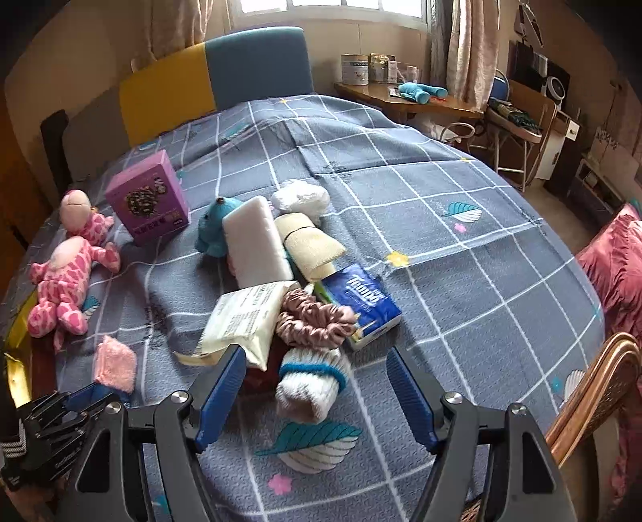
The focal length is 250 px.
How much is the width of the beige bandage roll near 311,247 (millimeters)? Leave out the unit.
=> 44
Give the depth of the white labelled packet near 244,316 relative to the camera. [millimeters] Leave out the unit.
=> 188
Checking: how far is the grey knit sock roll near 313,376 from the beige bandage roll near 311,247 (millimeters)? Leave out the unit.
=> 131
Which is nearer to us in this shot, the grey knit sock roll near 313,376 or the beige bandage roll near 311,247?
=> grey knit sock roll
